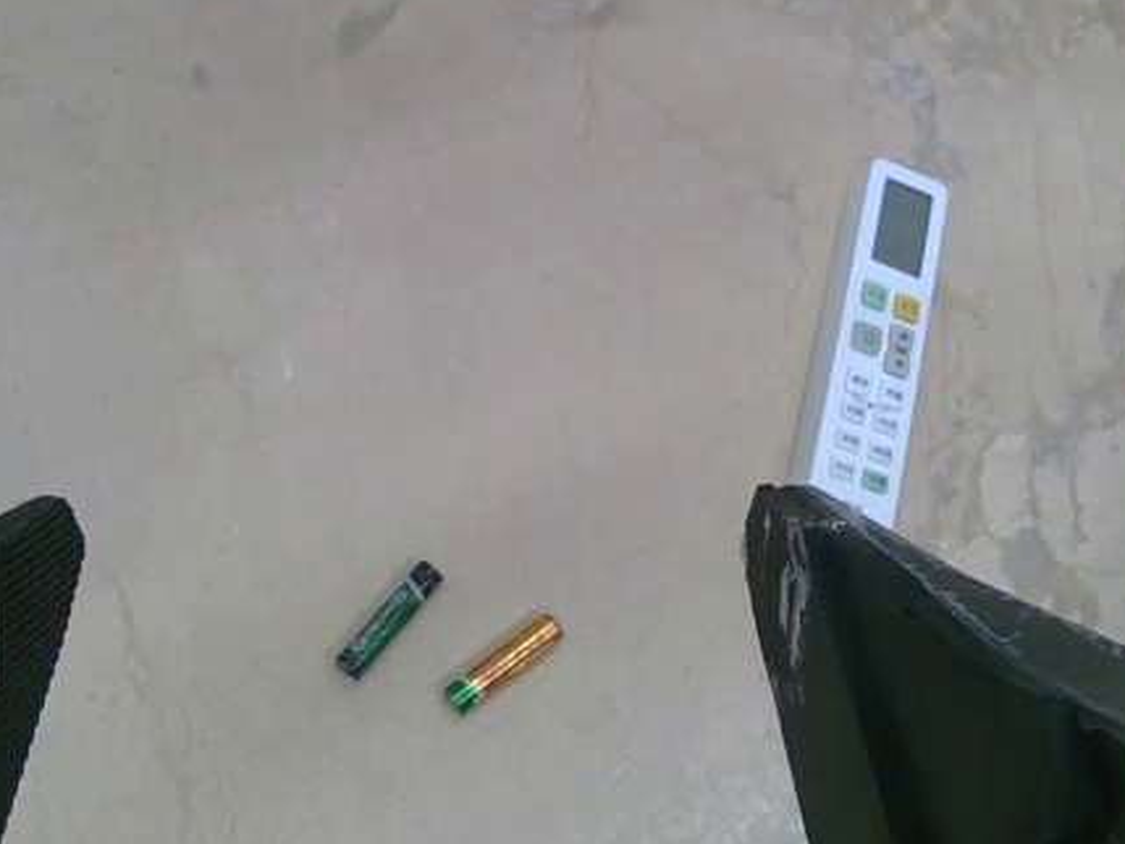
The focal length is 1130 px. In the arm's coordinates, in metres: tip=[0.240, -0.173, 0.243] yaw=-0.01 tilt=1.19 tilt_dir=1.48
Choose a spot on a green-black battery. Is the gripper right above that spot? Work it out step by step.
Green-black battery: pixel (418, 585)
Where the gripper would land: (296, 629)
Offset right in the image ~ 0.038 m
Offset up in the image ~ 0.014 m
Image right, in the arm's axes = (cos(yaw), sin(yaw)) = (cos(-0.01), sin(-0.01)) = (1.000, -0.010)
Image up, in the arm's axes = (-sin(yaw), cos(yaw)) = (0.010, 1.000)
Move = offset right * image right + offset up * image up = 0.038 * (1.000, -0.010) + 0.014 * (0.010, 1.000) = (0.038, 0.014) m
New position = tip + move = (0.240, -0.173) + (0.038, 0.014) = (0.278, -0.159) m
Distance to move = sqrt(0.038**2 + 0.014**2) = 0.040 m
Lined up (within 0.02 m)? 0.040 >= 0.02, so no
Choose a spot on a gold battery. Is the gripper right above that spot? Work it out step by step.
Gold battery: pixel (536, 638)
Where the gripper would land: (296, 629)
Offset right in the image ~ 0.078 m
Offset up in the image ~ -0.001 m
Image right, in the arm's axes = (cos(yaw), sin(yaw)) = (cos(-0.01), sin(-0.01)) = (1.000, -0.010)
Image up, in the arm's axes = (-sin(yaw), cos(yaw)) = (0.010, 1.000)
Move = offset right * image right + offset up * image up = 0.078 * (1.000, -0.010) + (-0.001) * (0.010, 1.000) = (0.078, -0.002) m
New position = tip + move = (0.240, -0.173) + (0.078, -0.002) = (0.318, -0.175) m
Distance to move = sqrt(0.078**2 + (-0.002)**2) = 0.078 m
Lined up (within 0.02 m)? 0.078 >= 0.02, so no
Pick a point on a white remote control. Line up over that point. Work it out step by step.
White remote control: pixel (858, 402)
Where the gripper would land: (296, 629)
Offset right in the image ~ 0.196 m
Offset up in the image ~ 0.084 m
Image right, in the arm's axes = (cos(yaw), sin(yaw)) = (cos(-0.01), sin(-0.01)) = (1.000, -0.010)
Image up, in the arm's axes = (-sin(yaw), cos(yaw)) = (0.010, 1.000)
Move = offset right * image right + offset up * image up = 0.196 * (1.000, -0.010) + 0.084 * (0.010, 1.000) = (0.197, 0.082) m
New position = tip + move = (0.240, -0.173) + (0.197, 0.082) = (0.437, -0.091) m
Distance to move = sqrt(0.197**2 + 0.082**2) = 0.213 m
Already lined up (within 0.02 m)? 0.213 >= 0.02, so no
